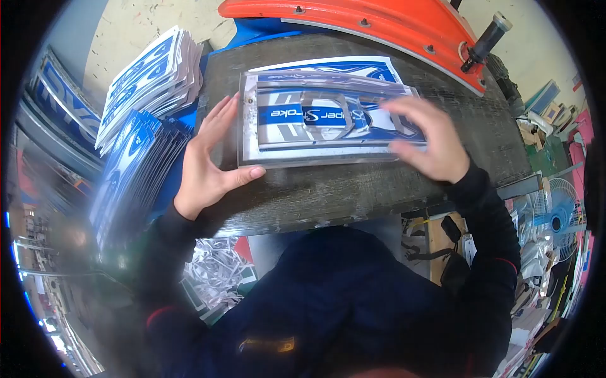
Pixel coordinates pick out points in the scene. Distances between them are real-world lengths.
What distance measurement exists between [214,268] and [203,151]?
1.329 metres

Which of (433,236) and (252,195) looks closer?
(252,195)

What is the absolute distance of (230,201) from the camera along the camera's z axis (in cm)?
29.0

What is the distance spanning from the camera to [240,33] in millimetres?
464

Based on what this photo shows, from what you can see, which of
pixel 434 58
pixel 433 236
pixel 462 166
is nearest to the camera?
pixel 462 166

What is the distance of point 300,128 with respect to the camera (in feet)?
0.791

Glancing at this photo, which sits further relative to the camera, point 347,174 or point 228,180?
point 347,174

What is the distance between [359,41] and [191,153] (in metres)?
0.434

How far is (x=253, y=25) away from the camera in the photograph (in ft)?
1.355

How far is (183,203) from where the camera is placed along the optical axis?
8.41 inches

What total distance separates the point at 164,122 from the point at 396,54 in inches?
21.88

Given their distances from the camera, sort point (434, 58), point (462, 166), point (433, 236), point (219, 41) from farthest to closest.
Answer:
1. point (219, 41)
2. point (433, 236)
3. point (434, 58)
4. point (462, 166)

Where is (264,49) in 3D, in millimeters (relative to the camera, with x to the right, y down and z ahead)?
(-89, -313, 353)

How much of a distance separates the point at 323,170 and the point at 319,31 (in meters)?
0.382

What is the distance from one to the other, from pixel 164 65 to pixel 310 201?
0.438 m

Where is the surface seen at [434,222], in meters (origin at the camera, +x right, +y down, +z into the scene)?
(0.465, 0.125, 0.571)

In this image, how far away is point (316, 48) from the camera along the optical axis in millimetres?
346

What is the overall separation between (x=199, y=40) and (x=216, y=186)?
1046 mm

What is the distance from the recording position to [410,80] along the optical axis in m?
0.322

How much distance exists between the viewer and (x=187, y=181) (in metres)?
0.210

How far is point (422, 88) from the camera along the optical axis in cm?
31.7

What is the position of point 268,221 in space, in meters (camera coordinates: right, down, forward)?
(-0.052, 0.051, 0.281)

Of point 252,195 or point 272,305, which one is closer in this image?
point 272,305
